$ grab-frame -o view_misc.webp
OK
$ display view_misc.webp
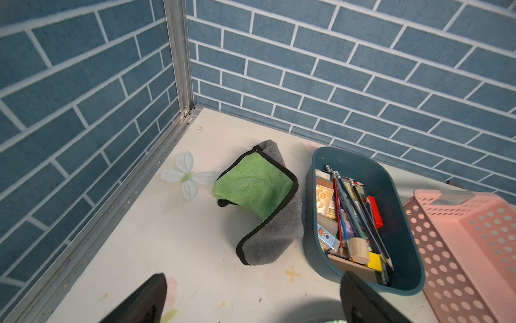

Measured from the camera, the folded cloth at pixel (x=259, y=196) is 31.3 cm away.
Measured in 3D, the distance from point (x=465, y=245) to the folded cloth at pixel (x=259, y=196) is 45.7 cm.
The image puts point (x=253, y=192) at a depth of 31.7 cm.
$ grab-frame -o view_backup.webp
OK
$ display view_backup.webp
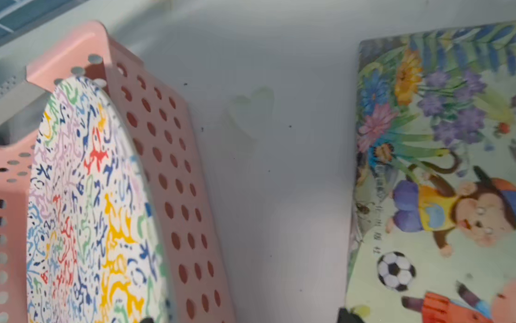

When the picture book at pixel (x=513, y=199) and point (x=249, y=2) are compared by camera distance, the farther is point (x=249, y=2).
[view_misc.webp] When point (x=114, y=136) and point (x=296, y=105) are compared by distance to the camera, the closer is point (x=114, y=136).
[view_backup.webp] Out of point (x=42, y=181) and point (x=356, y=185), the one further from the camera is point (x=42, y=181).
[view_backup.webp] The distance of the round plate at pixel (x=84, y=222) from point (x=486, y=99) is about 21.7 cm.
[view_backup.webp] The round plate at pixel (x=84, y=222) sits 16.7 cm from the camera.
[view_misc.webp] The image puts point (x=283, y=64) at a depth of 41.7 cm.
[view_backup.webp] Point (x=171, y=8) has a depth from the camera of 26.8 cm.
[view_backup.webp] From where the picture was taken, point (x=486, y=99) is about 16.2 cm away.
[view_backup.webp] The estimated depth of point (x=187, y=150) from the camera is 20.8 cm.
